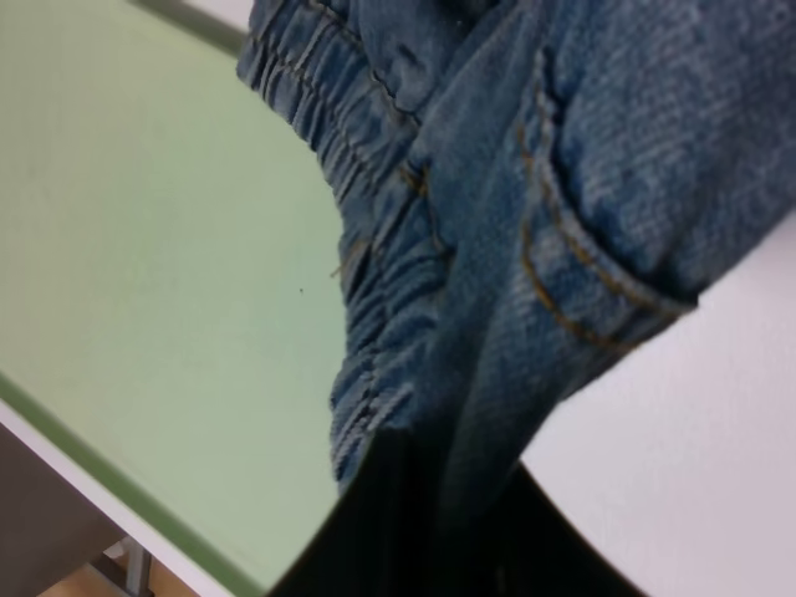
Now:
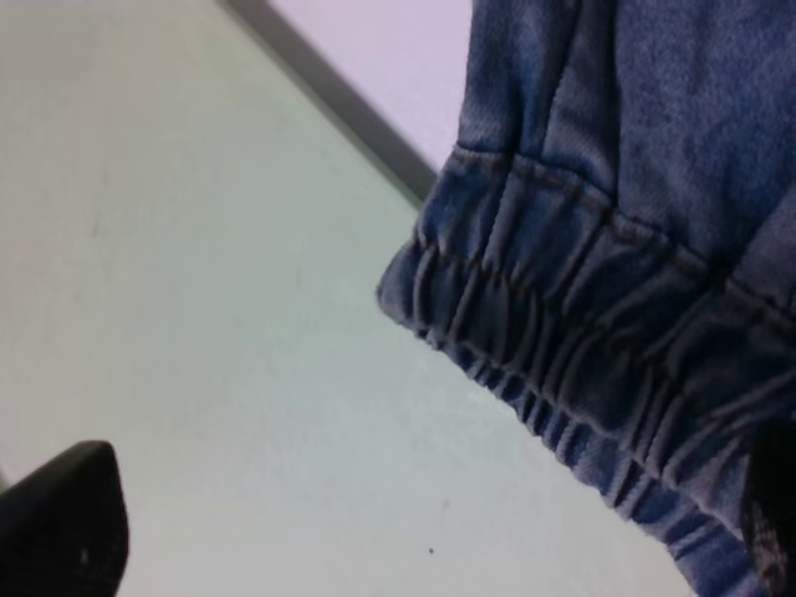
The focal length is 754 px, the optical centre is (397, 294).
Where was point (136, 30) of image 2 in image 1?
out of view
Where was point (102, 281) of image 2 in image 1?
[46, 183]
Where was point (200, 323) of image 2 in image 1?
[115, 182]
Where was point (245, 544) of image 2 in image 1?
[194, 334]
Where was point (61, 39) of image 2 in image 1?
out of view
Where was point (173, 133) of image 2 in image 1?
[55, 48]
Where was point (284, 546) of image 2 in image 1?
[217, 322]
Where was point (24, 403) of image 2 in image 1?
[26, 307]
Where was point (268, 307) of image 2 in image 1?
[150, 147]
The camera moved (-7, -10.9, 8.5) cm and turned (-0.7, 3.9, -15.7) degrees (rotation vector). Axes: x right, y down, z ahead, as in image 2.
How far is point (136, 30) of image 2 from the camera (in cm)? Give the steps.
In image 1: out of view, so can't triangulate
Depth: about 27.0 cm
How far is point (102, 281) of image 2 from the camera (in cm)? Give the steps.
In image 1: (46, 183)
Lens distortion: small
With the camera's turn undone = (46, 183) rotated by (0.7, -3.9, 15.7) degrees = (28, 68)
Disparity in y = 68 - 281 = -213 px
Pixels from centre = 68 - 294 = -226 px
Depth = (focal length * move down - pixels from centre * move ahead) / disparity = (754 * (-10.9) - (-226) * 8.5) / (-213) = (-8218.6 - (-1921)) / (-213) = -6297.6 / (-213) = 29.6 cm
